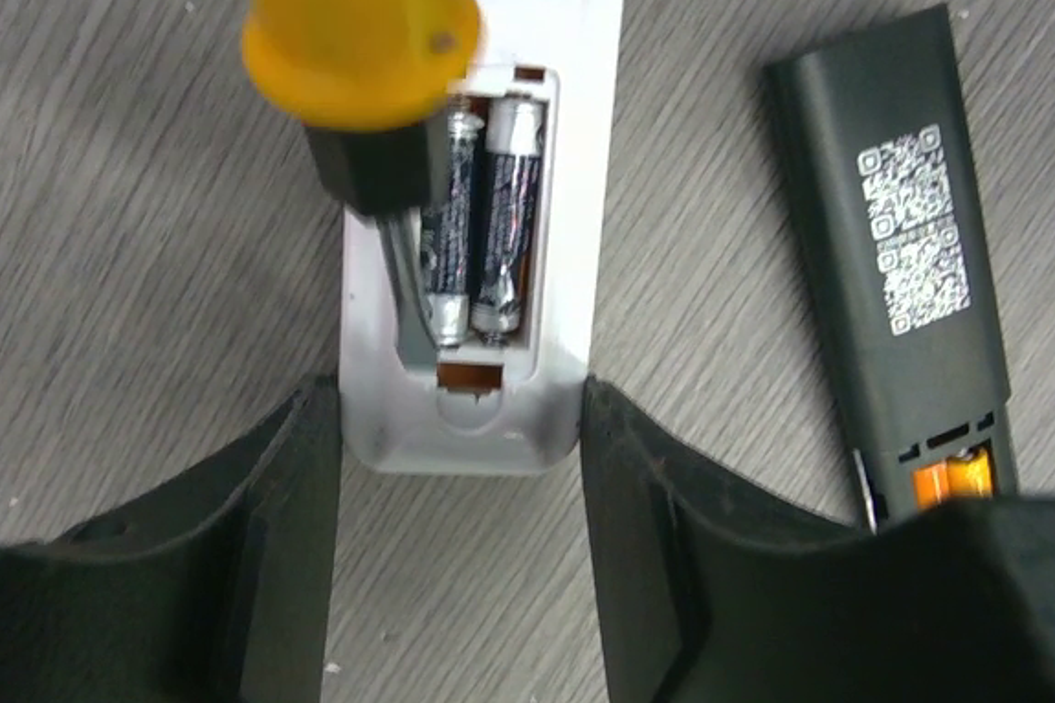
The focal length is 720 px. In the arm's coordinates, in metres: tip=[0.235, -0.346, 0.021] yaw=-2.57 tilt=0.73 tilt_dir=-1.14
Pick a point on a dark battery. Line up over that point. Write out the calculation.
Dark battery: at (516, 133)
Spot straight below the gripper: (458, 386)
Offset right in the picture ≈ 0.009 m
Offset up in the picture ≈ 0.053 m
Picture right, in the arm's axes = (cos(yaw), sin(yaw)) = (cos(-2.57), sin(-2.57)) = (-0.841, -0.541)
Picture up, in the arm's axes = (-sin(yaw), cos(yaw)) = (0.541, -0.841)
Move = offset right × picture right + offset up × picture up = 0.009 × (-0.841, -0.541) + 0.053 × (0.541, -0.841) = (0.021, -0.049) m
New position = tip + move = (0.235, -0.346) + (0.021, -0.049) = (0.256, -0.395) m
Distance to move = √(0.021² + (-0.049)²) = 0.053 m
Lined up before the move (within 0.02 m)? 0.053 ≥ 0.02, so no
